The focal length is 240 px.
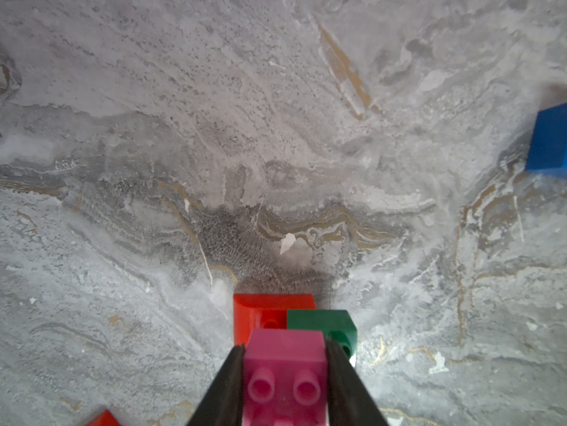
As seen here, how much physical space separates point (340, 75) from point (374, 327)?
0.452 ft

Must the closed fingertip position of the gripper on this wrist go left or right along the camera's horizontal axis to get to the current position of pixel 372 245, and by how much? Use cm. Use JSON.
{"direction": "right", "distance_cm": 5.1}

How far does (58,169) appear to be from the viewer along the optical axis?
0.137 m

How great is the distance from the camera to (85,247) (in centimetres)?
14.0

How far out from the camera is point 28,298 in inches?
5.63

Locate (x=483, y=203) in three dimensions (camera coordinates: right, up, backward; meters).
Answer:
(0.115, 0.005, -0.136)

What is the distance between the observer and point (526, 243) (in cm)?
13.8

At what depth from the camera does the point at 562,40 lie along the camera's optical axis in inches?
5.06

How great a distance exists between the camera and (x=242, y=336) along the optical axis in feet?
0.428

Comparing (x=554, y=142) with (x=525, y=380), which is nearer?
(x=554, y=142)

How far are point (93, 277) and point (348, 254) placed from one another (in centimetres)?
15.1

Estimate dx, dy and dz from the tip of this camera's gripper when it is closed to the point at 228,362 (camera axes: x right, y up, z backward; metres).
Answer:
(-0.020, 0.005, 0.014)

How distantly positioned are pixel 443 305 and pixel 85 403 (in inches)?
9.01

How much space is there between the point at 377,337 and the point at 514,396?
0.314 ft

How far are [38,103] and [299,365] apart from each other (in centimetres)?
18.3

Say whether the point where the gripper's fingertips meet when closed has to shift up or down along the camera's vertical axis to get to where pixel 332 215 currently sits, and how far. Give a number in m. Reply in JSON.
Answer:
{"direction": "up", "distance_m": 0.051}

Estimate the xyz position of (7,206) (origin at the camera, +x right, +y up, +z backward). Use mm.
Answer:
(-159, 4, -139)

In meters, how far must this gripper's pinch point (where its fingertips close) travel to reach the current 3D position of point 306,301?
0.042

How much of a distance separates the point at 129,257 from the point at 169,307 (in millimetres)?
36

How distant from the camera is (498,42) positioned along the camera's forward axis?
0.129 meters

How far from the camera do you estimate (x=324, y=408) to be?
7.9 cm

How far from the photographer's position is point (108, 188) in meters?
0.137

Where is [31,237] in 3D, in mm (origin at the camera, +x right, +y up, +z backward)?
(-147, -13, -140)
